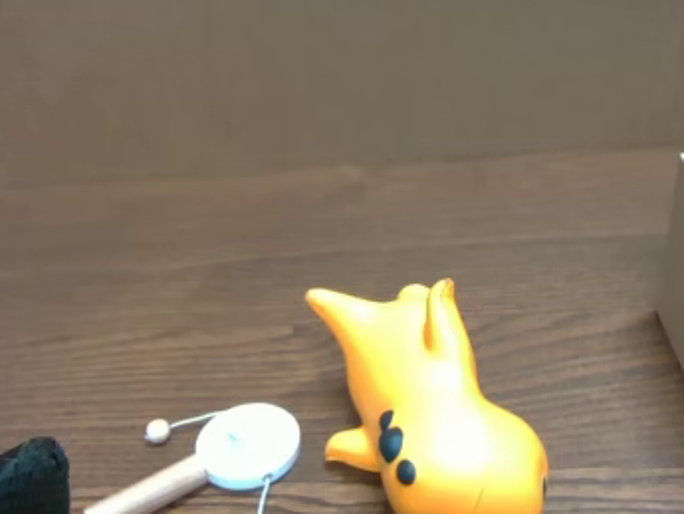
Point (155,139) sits 61.9 cm from the camera.
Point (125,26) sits 56.4 cm from the camera.
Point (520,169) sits 56.6 cm from the camera.
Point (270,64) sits 56.9 cm from the camera.
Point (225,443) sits 31.7 cm from the camera.
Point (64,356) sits 41.5 cm from the camera.
